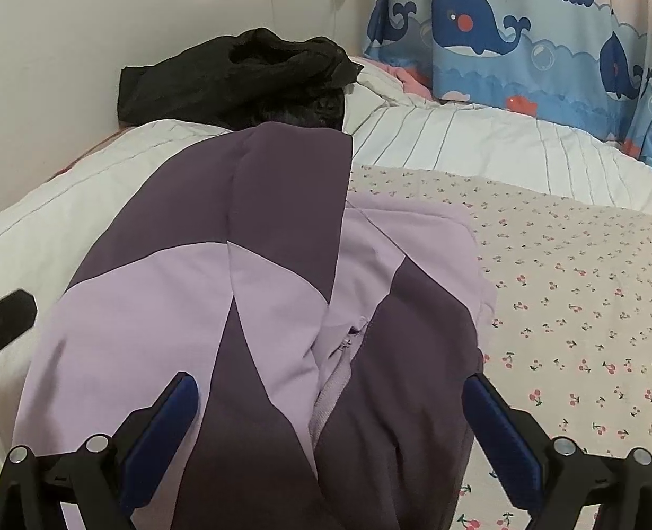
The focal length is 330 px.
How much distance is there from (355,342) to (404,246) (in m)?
0.101

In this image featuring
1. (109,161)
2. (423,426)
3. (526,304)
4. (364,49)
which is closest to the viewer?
(423,426)

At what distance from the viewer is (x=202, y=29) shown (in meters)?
0.701

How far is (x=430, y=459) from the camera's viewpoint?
13.9 centimetres

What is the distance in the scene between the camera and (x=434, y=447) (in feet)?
0.472

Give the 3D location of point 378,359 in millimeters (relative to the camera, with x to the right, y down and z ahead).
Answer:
(31, 55, 187)

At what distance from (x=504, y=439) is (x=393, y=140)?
2.129 feet

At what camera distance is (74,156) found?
1.719ft

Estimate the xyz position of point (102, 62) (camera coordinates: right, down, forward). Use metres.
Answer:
(-0.491, -0.456, 0.496)

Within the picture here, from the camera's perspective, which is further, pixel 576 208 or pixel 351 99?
pixel 351 99

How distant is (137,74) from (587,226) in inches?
37.06

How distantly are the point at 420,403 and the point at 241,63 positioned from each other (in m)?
0.704

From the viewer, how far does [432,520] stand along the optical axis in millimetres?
118

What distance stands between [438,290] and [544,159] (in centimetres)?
54.2

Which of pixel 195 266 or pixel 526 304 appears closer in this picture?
pixel 195 266

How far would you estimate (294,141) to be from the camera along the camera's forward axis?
22.3 cm

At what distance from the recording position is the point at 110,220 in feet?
1.103

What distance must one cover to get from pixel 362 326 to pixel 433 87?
0.843 m

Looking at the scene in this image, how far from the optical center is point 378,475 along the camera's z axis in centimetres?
13.2

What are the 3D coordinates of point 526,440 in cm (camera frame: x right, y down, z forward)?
(5.3, 4.5, 6.6)

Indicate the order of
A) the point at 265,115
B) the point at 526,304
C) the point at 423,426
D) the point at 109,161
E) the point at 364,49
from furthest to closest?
the point at 364,49, the point at 265,115, the point at 109,161, the point at 526,304, the point at 423,426

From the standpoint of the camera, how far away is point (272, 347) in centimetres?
15.5

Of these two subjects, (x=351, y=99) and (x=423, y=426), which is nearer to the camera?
(x=423, y=426)
